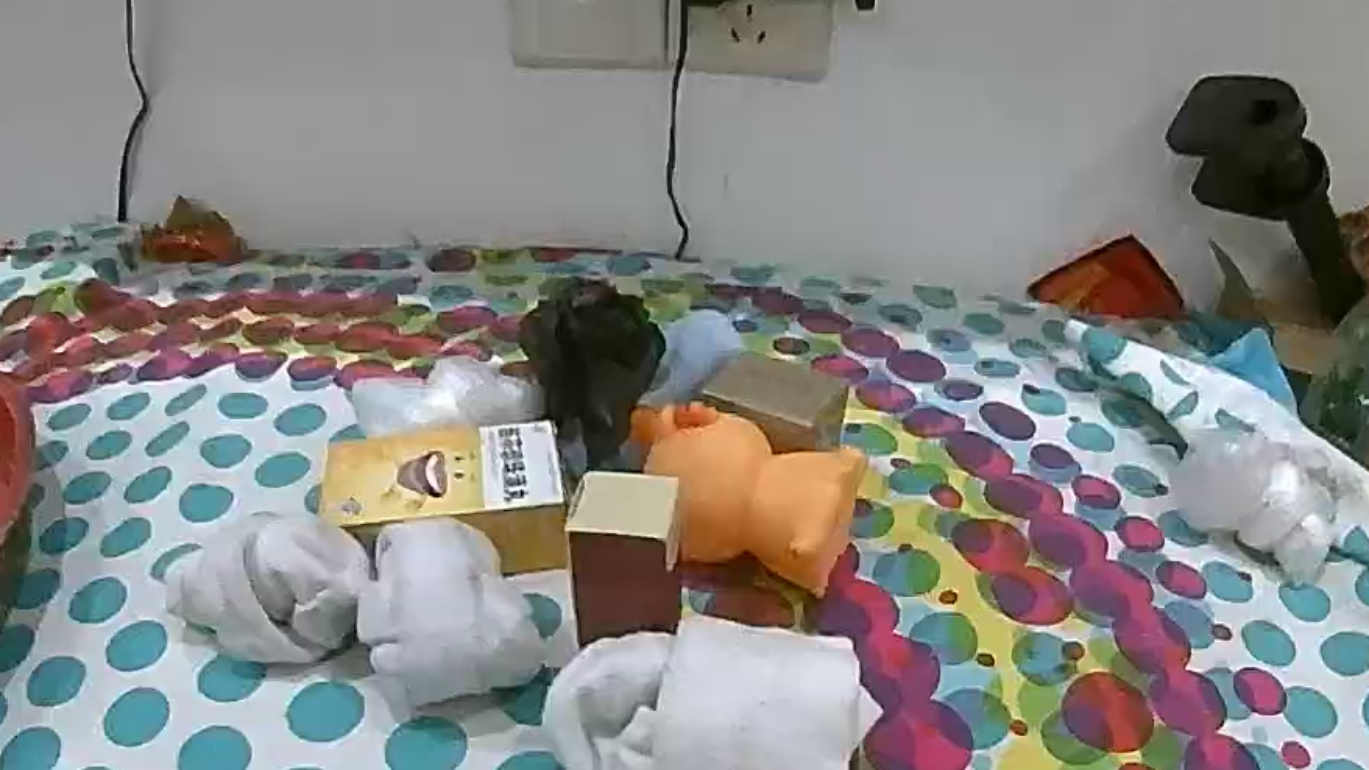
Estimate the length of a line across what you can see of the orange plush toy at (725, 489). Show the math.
Physical span ≈ 6.9 cm
Opposite edges: (646, 468), (848, 522)
Span in pixels = √((848 − 646)² + (522 − 468)²) = 209 px
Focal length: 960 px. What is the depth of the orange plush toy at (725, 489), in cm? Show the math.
Distance = focal length × physical span ÷ span in pixels = 960 × 6.9 ÷ 209 = 31.7 cm
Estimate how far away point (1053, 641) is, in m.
0.30
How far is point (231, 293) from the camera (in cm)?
52.3
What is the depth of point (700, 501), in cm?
31.3
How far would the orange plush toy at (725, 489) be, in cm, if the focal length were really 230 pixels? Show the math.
Distance = focal length × physical span ÷ span in pixels = 230 × 6.9 ÷ 209 = 7.6 cm
